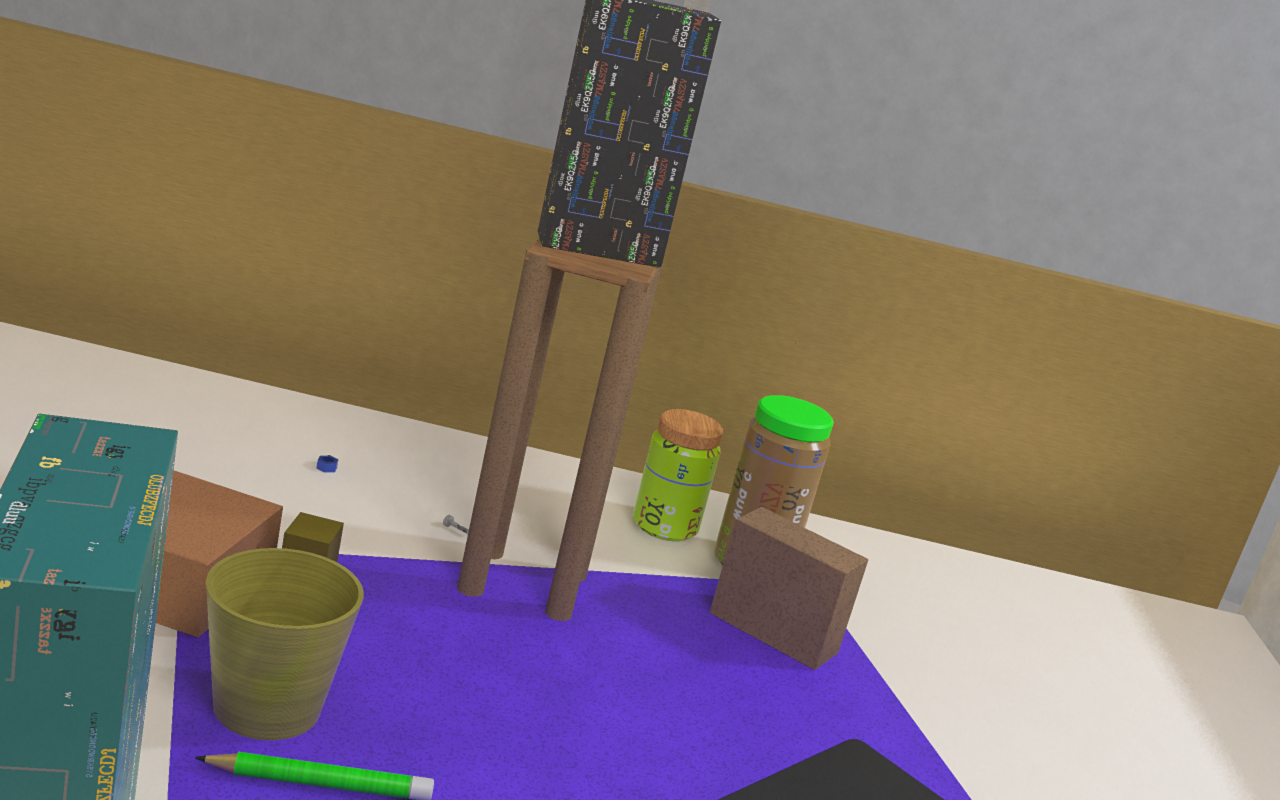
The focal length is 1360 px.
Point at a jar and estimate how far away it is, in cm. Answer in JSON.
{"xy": [778, 463], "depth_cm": 109.6}
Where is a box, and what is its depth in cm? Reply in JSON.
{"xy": [788, 587], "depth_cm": 102.5}
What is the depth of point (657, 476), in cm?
115.3
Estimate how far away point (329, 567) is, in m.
0.841
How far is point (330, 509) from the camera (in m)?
1.087
